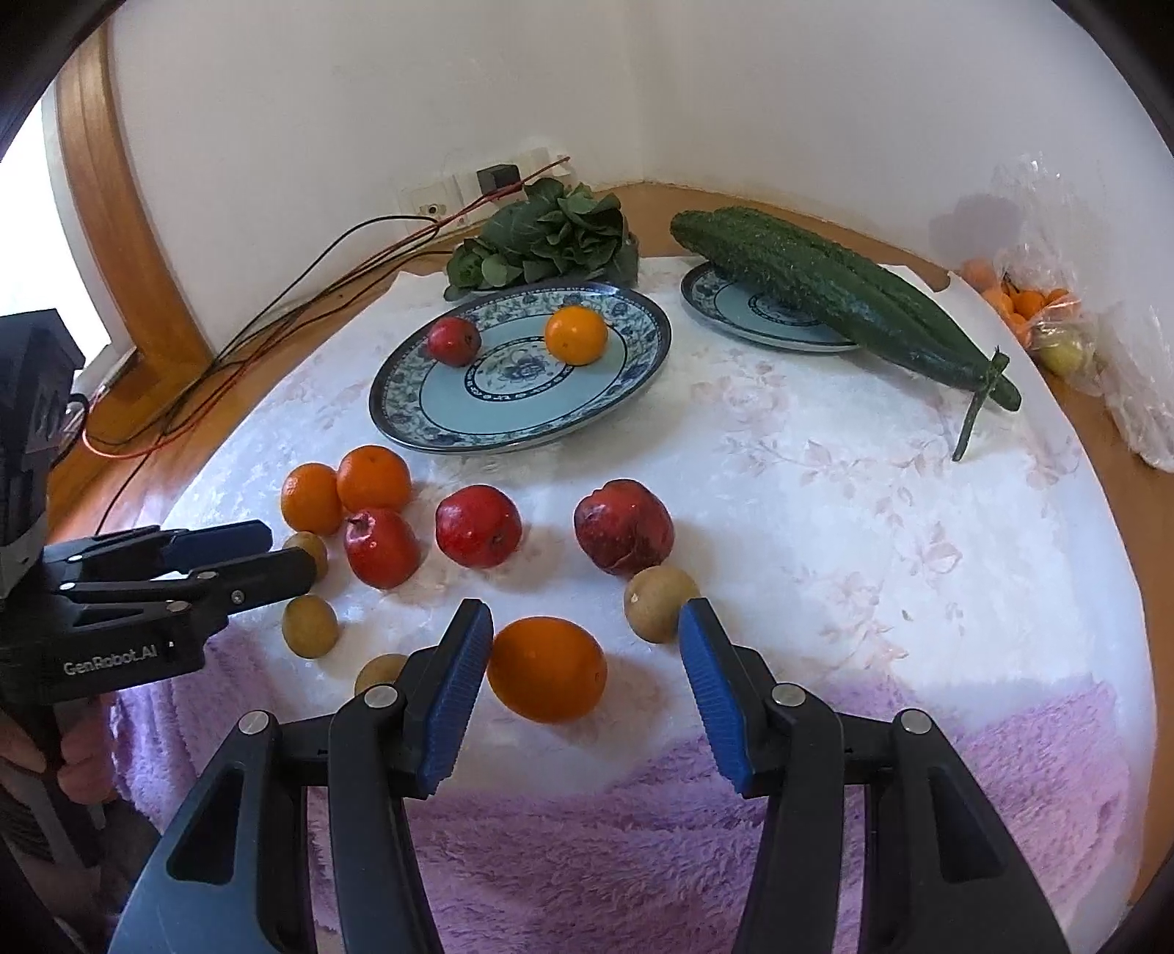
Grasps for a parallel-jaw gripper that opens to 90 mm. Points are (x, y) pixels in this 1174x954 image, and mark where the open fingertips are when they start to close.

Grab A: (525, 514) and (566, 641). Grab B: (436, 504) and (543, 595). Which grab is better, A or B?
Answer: B

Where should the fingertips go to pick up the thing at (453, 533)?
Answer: [[432, 509], [532, 601]]

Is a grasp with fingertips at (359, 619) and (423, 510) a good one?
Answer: Yes

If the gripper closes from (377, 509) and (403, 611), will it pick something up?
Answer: No

